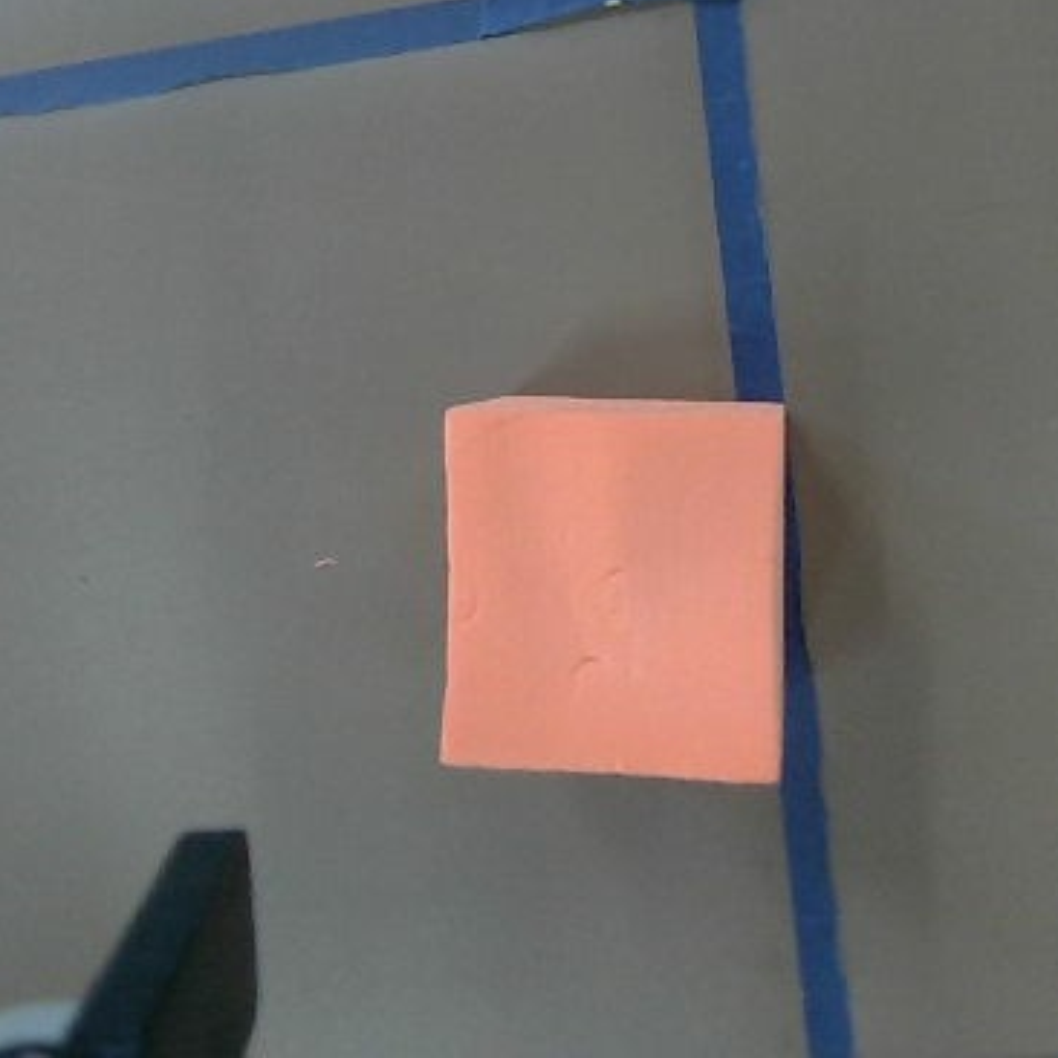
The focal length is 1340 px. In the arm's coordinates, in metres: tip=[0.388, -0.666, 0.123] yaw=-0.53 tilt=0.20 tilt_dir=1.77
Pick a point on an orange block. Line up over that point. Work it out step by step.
Orange block: at (614, 524)
Spot straight below the gripper: (680, 731)
Gap right in the image ≈ -0.010 m
Gap up in the image ≈ 0.035 m
Image right, in the arm's axes = (cos(yaw), sin(yaw)) = (cos(-0.53), sin(-0.53)) = (0.863, -0.506)
Image up, in the arm's axes = (-sin(yaw), cos(yaw)) = (0.506, 0.863)
Move = gap right · image right + gap up · image up = -0.010 · (0.863, -0.506) + 0.035 · (0.506, 0.863) = (0.009, 0.035) m
New position = tip + move = (0.388, -0.666) + (0.009, 0.035) = (0.397, -0.631) m
Distance to move = √(0.009² + 0.035²) = 0.036 m
Already lined up (within 0.02 m)? 0.036 ≥ 0.02, so no
